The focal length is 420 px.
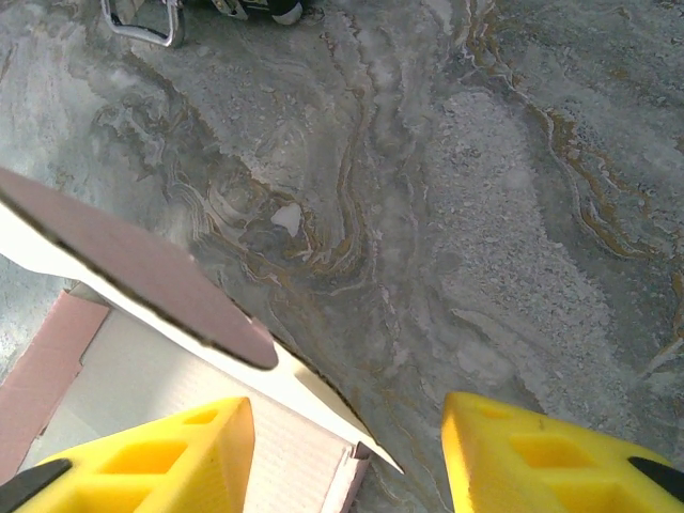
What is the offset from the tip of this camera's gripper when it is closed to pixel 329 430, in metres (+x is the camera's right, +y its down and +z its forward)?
(-0.008, 0.047, 0.105)

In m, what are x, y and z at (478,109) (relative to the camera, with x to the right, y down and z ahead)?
(0.074, -0.081, 0.229)

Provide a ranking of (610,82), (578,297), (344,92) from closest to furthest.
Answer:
(578,297) < (610,82) < (344,92)

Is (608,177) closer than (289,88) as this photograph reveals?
Yes

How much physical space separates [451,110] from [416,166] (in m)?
0.039

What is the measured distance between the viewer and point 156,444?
71 mm

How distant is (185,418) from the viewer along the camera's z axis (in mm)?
80

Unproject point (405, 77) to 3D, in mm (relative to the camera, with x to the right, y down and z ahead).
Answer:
(38, -109, 253)

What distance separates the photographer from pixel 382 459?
0.618ft

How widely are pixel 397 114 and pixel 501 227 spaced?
0.307 ft

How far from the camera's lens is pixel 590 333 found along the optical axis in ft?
0.579

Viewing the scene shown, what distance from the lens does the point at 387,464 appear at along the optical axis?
187 mm

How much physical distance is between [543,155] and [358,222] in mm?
100

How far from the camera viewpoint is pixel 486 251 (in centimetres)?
20.3

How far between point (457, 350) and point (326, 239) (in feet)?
0.302

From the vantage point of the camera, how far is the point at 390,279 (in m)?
0.215

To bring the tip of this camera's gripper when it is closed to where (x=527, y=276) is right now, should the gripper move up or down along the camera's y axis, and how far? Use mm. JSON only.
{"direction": "up", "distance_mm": 26}

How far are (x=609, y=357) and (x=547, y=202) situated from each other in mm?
75

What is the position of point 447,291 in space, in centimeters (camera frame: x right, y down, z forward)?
(5.0, 1.7, 20.3)

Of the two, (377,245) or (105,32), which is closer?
(377,245)

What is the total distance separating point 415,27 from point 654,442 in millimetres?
252

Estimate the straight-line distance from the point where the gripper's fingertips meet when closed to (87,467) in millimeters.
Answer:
50

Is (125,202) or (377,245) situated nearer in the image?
(377,245)

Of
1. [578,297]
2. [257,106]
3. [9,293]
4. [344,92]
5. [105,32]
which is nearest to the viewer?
[578,297]

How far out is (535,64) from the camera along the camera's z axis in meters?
0.226

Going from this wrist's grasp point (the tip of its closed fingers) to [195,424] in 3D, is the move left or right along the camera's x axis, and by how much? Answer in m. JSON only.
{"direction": "left", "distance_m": 0.029}

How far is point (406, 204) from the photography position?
226mm
